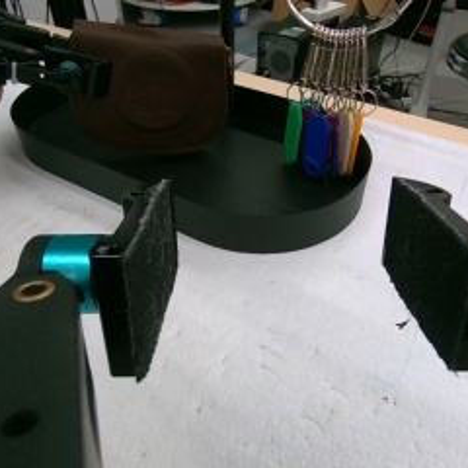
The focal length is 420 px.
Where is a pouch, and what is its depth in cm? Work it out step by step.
Position in the image: (151, 88)
Opposite edges: (143, 153), (154, 27)
Span in the image = √((154 - 143)² + (153 - 27)²) = 126 px
Actual span ≈ 8.5 cm
Distance from the camera = focal length × actual span / span in the image = 420 × 8.5 / 126 = 28.3 cm
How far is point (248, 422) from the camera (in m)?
0.180
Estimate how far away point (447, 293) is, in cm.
8.5
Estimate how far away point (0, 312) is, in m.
0.067
